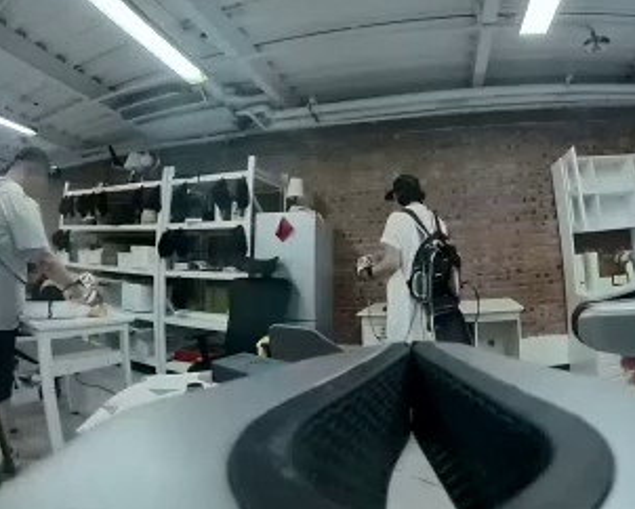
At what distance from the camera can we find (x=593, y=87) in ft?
6.12

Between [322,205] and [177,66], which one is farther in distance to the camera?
[322,205]

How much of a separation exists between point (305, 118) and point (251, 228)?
125.5 cm

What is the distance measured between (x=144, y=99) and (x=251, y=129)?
1.27 meters

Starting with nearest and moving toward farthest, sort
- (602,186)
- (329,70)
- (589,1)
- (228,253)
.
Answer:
(589,1) < (602,186) < (329,70) < (228,253)

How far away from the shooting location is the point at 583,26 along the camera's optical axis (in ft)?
5.14

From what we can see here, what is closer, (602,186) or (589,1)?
(589,1)

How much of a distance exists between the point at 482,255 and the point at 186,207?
2860 millimetres

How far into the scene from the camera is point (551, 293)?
2441mm

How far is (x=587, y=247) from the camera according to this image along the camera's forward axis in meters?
2.21

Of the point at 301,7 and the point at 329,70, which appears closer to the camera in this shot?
the point at 301,7

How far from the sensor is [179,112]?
3.32m

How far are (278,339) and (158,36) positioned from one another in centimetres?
210.0

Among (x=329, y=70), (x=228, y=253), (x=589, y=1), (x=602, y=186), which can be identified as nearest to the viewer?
(x=589, y=1)

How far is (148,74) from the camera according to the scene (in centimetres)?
301.2

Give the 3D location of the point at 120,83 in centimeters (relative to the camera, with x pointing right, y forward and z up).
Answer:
(-234.1, 317.5, 177.7)

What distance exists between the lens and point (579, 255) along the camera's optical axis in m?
2.07

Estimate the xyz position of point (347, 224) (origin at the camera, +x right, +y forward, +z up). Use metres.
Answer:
(0.299, 3.212, 0.304)

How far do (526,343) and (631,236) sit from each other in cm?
146.0

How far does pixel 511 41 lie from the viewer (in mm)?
1988

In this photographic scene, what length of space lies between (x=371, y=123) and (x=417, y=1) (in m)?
1.44

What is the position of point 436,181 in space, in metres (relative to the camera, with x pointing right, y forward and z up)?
(1.144, 2.876, 0.696)

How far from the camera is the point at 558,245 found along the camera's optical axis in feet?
7.93
